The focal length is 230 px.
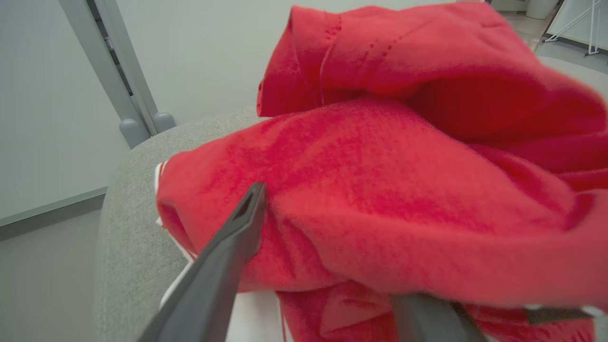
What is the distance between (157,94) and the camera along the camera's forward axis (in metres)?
0.523

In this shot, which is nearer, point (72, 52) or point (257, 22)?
point (72, 52)

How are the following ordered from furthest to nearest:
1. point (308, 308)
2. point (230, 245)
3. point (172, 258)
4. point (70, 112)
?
point (70, 112), point (172, 258), point (308, 308), point (230, 245)

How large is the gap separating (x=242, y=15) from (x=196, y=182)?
0.535m

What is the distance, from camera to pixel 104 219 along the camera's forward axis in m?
0.230

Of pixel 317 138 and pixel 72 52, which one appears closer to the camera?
pixel 317 138

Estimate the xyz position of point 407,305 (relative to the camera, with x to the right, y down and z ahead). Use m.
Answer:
(0.028, 0.037, 0.062)

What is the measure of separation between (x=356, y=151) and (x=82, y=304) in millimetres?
661

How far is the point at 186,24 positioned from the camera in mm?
471

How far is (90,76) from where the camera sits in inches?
17.51

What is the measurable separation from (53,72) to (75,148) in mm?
169

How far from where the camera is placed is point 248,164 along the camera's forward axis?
0.368ft

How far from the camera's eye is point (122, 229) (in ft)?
0.679

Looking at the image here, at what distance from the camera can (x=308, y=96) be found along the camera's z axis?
11.9 centimetres

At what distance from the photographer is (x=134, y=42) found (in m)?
0.447

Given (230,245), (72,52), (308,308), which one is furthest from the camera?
(72,52)

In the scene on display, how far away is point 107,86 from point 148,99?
0.076 metres

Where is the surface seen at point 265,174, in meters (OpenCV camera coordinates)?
(-0.017, 0.002, 0.107)

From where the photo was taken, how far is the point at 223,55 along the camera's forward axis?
54.1 centimetres

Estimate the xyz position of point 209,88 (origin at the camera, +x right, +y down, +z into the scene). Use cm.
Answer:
(-23.0, -20.1, 57.1)

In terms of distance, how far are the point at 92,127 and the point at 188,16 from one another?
0.317 m

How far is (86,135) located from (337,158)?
64.1 cm

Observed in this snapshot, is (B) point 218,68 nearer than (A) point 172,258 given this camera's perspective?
No
